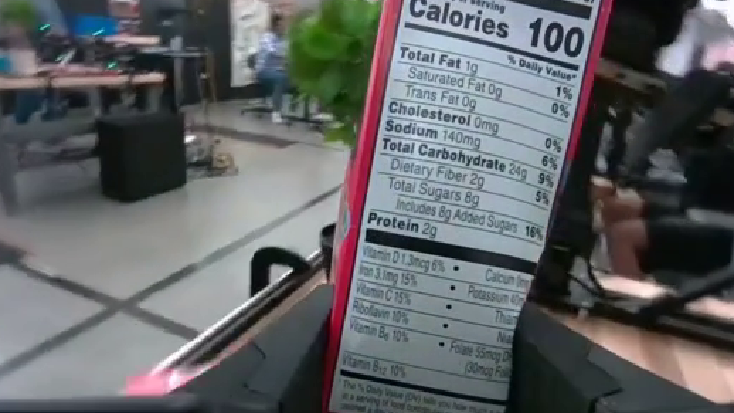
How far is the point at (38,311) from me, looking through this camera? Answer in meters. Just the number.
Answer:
2.036
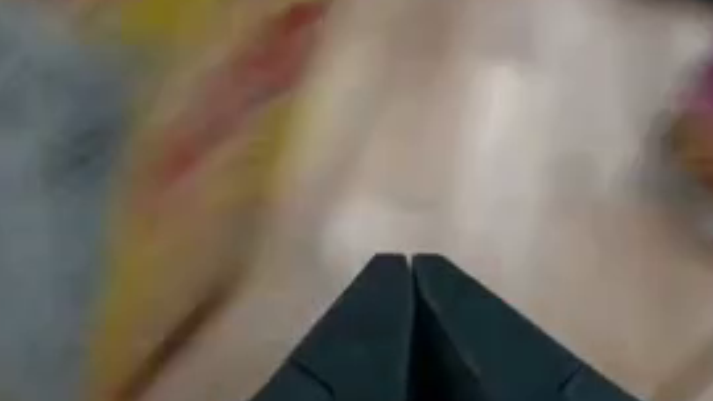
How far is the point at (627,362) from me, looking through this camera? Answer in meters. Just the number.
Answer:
0.335
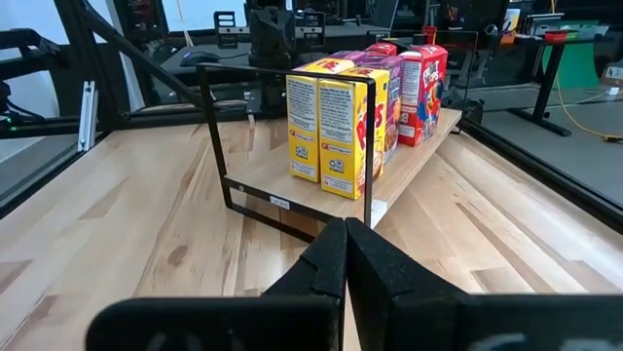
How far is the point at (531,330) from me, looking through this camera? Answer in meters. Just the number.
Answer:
0.035
